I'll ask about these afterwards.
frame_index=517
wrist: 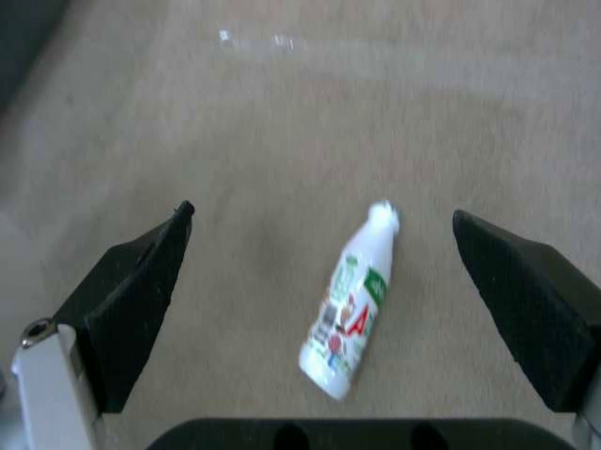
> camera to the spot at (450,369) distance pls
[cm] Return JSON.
{"result_cm": 25.3}
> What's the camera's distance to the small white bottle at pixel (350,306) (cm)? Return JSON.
{"result_cm": 24.4}
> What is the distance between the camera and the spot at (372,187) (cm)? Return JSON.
{"result_cm": 31.9}
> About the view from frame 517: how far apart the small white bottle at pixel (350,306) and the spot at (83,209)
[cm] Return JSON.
{"result_cm": 37.1}
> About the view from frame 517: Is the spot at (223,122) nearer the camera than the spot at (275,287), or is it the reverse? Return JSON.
{"result": "spot at (275,287)"}
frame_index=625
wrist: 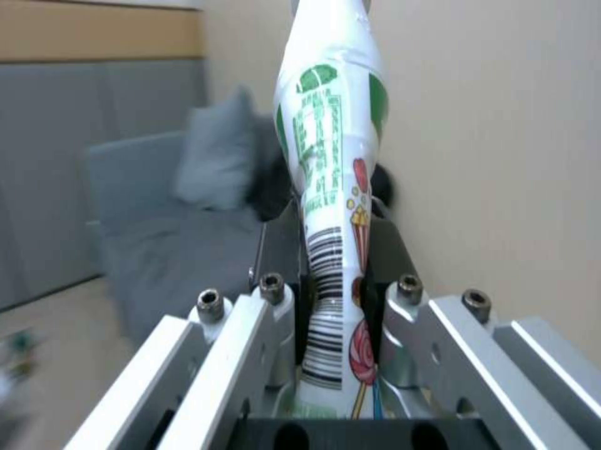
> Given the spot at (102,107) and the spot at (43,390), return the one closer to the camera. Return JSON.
{"result": "spot at (43,390)"}
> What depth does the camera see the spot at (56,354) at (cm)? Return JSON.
{"result_cm": 115.0}
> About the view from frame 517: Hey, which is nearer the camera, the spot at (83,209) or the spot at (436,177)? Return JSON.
{"result": "spot at (436,177)"}
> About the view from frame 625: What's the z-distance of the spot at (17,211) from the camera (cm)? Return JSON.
{"result_cm": 141.5}
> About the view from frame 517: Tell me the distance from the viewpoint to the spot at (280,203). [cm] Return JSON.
{"result_cm": 33.8}
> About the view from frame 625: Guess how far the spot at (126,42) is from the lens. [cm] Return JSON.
{"result_cm": 157.7}
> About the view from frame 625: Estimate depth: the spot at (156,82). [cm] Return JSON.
{"result_cm": 169.2}
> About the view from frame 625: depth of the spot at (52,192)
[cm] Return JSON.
{"result_cm": 148.7}
